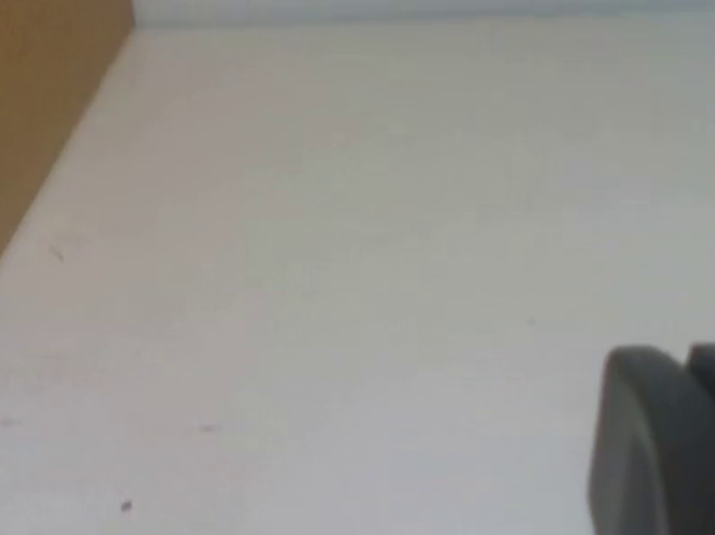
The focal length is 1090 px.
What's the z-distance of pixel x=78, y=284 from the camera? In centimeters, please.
about 50.0 cm

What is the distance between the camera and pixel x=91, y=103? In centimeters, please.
about 67.5 cm

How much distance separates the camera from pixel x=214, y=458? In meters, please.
about 0.398 m

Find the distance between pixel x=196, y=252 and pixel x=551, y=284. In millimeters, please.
about 165 mm

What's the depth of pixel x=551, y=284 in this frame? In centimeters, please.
about 48.5 cm

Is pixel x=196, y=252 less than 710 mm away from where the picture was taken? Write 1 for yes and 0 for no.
1

